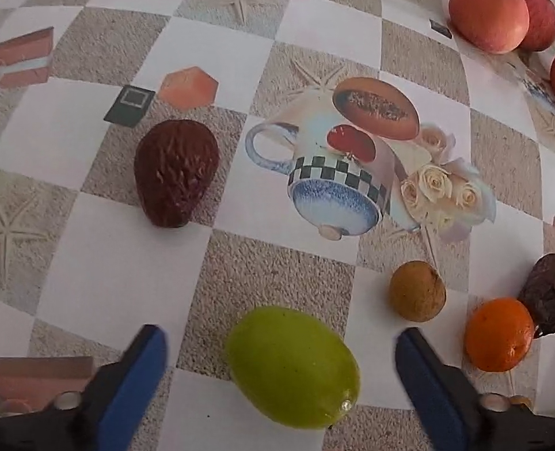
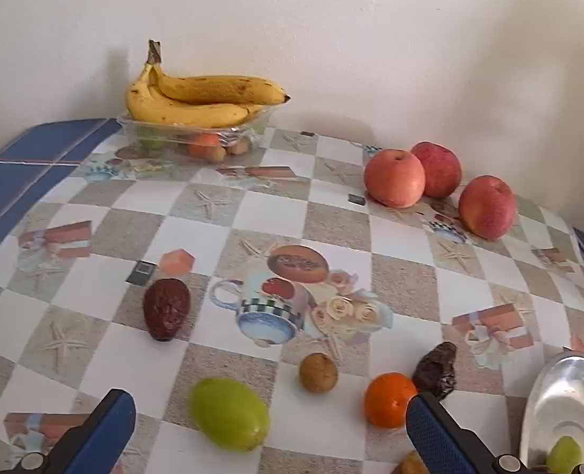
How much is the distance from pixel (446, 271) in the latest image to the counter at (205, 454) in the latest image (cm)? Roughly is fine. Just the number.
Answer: 27
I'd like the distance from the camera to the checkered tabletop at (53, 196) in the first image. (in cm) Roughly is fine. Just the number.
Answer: 14
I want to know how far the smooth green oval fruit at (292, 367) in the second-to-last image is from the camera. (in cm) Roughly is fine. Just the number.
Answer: 11
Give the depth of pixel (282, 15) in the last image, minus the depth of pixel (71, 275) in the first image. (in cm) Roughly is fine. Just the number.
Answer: 26
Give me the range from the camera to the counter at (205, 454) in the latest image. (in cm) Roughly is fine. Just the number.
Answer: 16
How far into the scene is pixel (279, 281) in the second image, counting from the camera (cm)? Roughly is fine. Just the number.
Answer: 27
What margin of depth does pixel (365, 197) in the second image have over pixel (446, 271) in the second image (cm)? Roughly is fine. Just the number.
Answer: 9
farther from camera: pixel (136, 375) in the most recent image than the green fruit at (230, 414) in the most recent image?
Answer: yes
